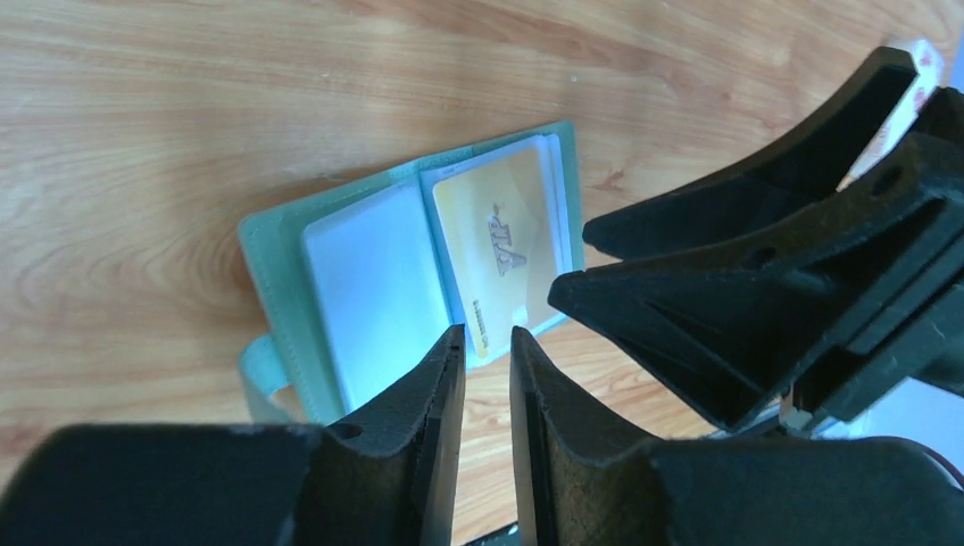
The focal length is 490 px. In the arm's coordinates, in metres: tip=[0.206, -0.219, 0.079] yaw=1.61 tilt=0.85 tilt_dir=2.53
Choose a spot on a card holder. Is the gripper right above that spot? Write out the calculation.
Card holder: at (285, 357)
Going straight down, the gripper lands at: (408, 294)
Error right in the image ≈ -0.049 m
Error up in the image ≈ -0.013 m
Image right, in the arm's axes = (cos(yaw), sin(yaw)) = (cos(1.61), sin(1.61)) = (-0.039, 0.999)
Image up, in the arm's axes = (-sin(yaw), cos(yaw)) = (-0.999, -0.039)
Move = error right * image right + error up * image up = -0.049 * (-0.039, 0.999) + (-0.013) * (-0.999, -0.039) = (0.015, -0.048) m
Goal = tip + move = (0.206, -0.219) + (0.015, -0.048) = (0.221, -0.267) m
Distance to move = sqrt(0.015^2 + (-0.048)^2) = 0.050 m
Lined up (within 0.02 m)? 0.050 >= 0.02, so no
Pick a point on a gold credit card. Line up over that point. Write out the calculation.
Gold credit card: at (490, 199)
Going straight down, the gripper lands at: (408, 294)
Error right in the image ≈ 0.040 m
Error up in the image ≈ 0.034 m
Image right, in the arm's axes = (cos(yaw), sin(yaw)) = (cos(1.61), sin(1.61)) = (-0.039, 0.999)
Image up, in the arm's axes = (-sin(yaw), cos(yaw)) = (-0.999, -0.039)
Move = error right * image right + error up * image up = 0.040 * (-0.039, 0.999) + 0.034 * (-0.999, -0.039) = (-0.036, 0.039) m
Goal = tip + move = (0.206, -0.219) + (-0.036, 0.039) = (0.170, -0.180) m
Distance to move = sqrt((-0.036)^2 + 0.039^2) = 0.053 m
Lined up to begin with (within 0.02 m)? 0.053 >= 0.02, so no
